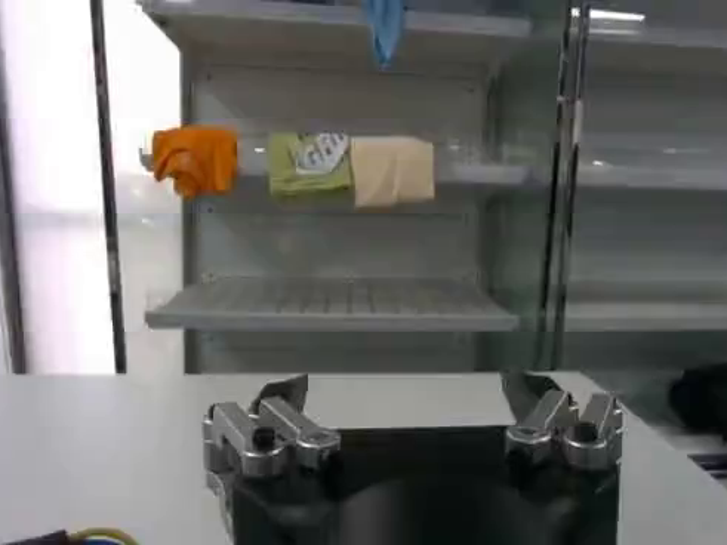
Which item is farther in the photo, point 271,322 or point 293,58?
point 293,58

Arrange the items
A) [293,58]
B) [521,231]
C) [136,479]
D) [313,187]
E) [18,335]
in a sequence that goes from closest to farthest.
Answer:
[136,479] → [313,187] → [521,231] → [293,58] → [18,335]

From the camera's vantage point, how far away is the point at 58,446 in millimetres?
471

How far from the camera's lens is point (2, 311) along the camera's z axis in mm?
1822

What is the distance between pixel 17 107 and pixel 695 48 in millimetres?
2064

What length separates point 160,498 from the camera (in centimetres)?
39.2

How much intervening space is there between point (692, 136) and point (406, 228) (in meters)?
0.98

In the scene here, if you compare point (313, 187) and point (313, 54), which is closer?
point (313, 187)

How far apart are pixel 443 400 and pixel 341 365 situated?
101.7cm

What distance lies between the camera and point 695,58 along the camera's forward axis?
126.1 centimetres

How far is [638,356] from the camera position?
1567mm

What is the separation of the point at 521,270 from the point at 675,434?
68.9cm

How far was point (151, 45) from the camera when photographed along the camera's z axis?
1433 millimetres

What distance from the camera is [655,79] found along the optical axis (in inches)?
58.50

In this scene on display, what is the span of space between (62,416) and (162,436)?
125 mm

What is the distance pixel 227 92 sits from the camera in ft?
4.91

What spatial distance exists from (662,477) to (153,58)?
1565mm

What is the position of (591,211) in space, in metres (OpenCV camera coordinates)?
(0.729, -0.196, 1.520)

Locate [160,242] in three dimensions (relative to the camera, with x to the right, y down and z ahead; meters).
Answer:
(-0.635, -0.094, 1.587)

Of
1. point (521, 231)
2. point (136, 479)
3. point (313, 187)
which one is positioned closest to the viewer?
point (136, 479)

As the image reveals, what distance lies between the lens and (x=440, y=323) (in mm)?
1188

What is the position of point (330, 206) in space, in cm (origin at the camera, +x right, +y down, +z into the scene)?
(-9.7, -20.1, 152.1)

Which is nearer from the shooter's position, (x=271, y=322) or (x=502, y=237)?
(x=271, y=322)
